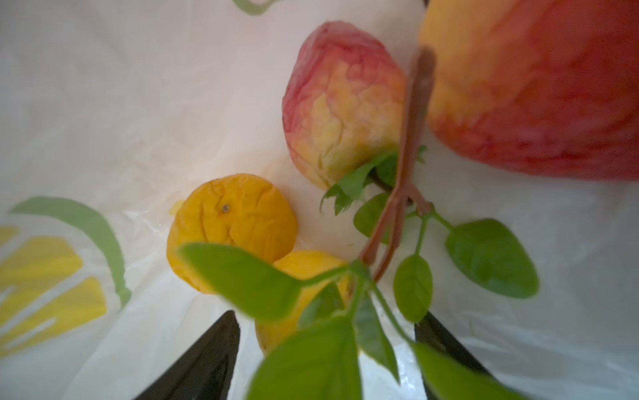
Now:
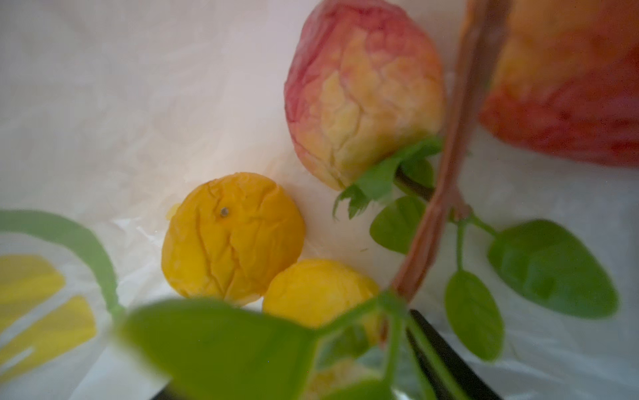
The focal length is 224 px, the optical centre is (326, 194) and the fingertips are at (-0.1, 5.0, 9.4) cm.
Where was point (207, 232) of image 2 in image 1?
[209, 225]
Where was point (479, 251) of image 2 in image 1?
[439, 242]
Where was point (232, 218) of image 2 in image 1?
[232, 214]
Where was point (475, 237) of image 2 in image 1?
[437, 230]
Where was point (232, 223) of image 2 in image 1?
[232, 218]
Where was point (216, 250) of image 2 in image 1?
[217, 241]
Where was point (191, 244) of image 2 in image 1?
[195, 235]
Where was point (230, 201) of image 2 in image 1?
[230, 198]
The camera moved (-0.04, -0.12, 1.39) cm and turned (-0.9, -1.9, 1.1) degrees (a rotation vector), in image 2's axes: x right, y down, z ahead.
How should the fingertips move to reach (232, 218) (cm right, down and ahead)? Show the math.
In image 1: (232, 214)
Lens distortion: small
Without the rotation = (232, 214) rotated by (0.9, 1.9, -1.1) degrees = (241, 212)
Shift in x = 241 - 232 = 9 px, too small to triangulate
Estimated depth ≈ 9.3 cm
Right of the camera = (x - centre x) × depth / focal length = (232 - 326) × 9.3 / 224 = -3.9 cm
Down from the camera = (y - centre y) × depth / focal length = (218 - 194) × 9.3 / 224 = 1.0 cm
From the fingertips = (right, down, depth) - fingertips = (-3.9, 1.0, 9.3) - (-0.1, 5.0, 9.4) = (-3.8, -4.0, -0.1) cm
If I closed now, would that point be between the fingertips? no
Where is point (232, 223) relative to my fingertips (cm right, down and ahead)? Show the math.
In image 1: (232, 218)
Lens distortion: small
Without the rotation = (232, 218) rotated by (0.9, 1.9, -1.1) degrees = (241, 216)
Shift in x = 241 - 232 = 9 px, too small to triangulate
Estimated depth ≈ 9.3 cm
Right of the camera = (x - centre x) × depth / focal length = (232 - 326) × 9.3 / 224 = -3.9 cm
Down from the camera = (y - centre y) × depth / focal length = (223 - 194) × 9.3 / 224 = 1.2 cm
From the fingertips = (right, down, depth) - fingertips = (-3.9, 1.2, 9.3) - (-0.1, 5.0, 9.4) = (-3.8, -3.8, -0.1) cm
If I closed now, would that point be between the fingertips? no
